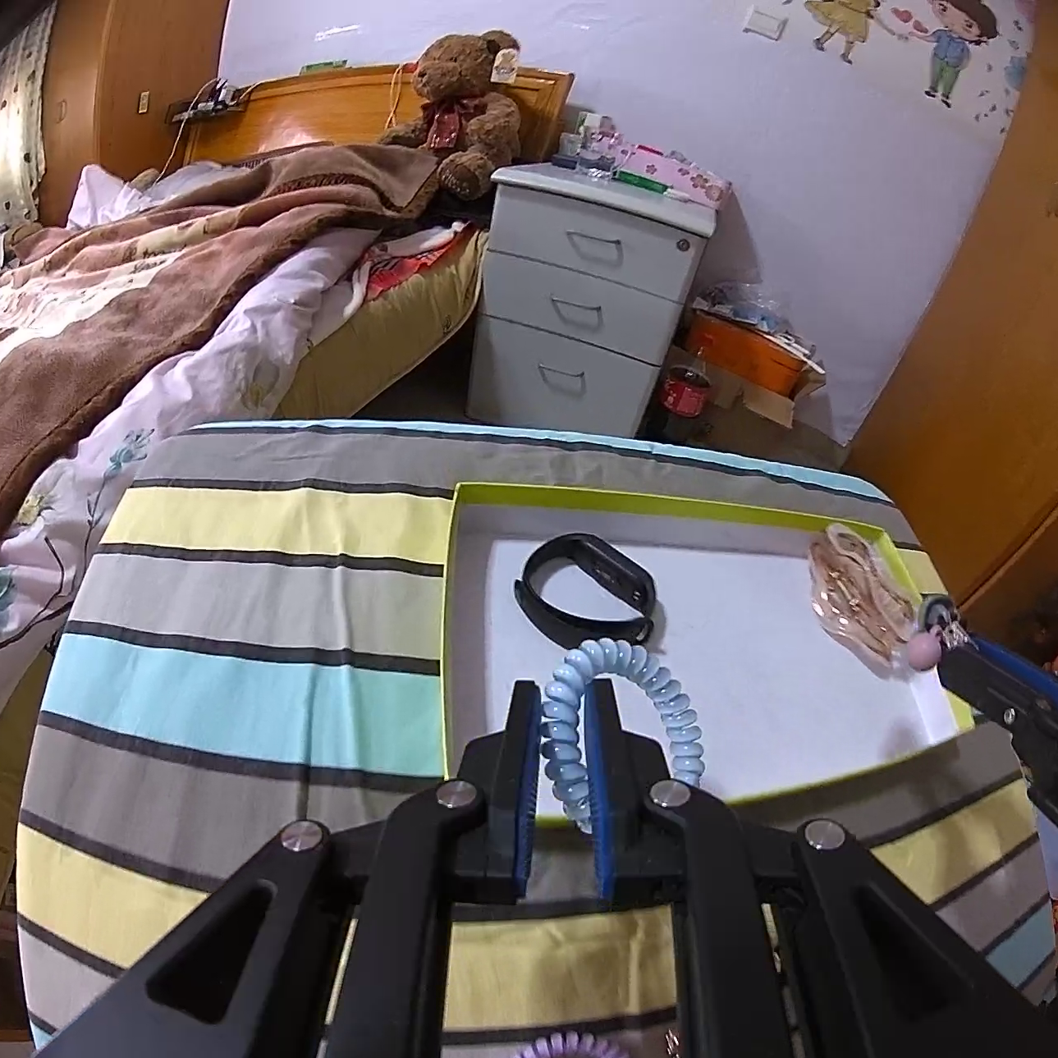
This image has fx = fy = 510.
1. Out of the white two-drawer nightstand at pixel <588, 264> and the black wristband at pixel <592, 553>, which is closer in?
the black wristband
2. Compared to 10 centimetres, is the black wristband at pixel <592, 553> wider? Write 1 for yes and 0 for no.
0
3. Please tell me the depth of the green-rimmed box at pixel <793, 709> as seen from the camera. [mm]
228 millimetres
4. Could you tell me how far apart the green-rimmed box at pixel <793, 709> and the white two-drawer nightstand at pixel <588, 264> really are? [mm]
840 millimetres
